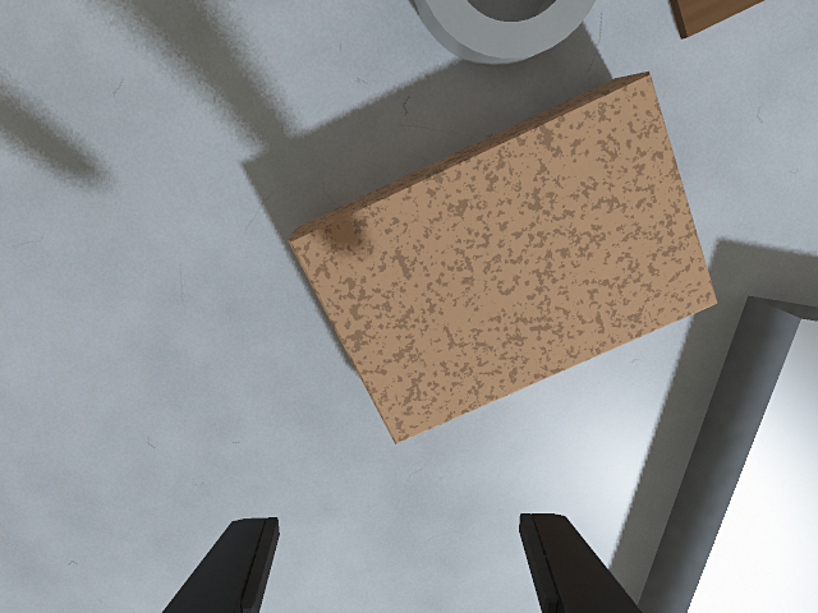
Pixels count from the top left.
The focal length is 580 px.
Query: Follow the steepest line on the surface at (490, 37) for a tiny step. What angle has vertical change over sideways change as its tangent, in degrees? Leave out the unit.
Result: 0
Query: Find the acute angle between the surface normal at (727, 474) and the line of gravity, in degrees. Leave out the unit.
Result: 90
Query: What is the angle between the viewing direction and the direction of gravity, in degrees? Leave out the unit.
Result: 17
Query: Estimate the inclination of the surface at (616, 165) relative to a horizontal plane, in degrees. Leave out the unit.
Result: 0
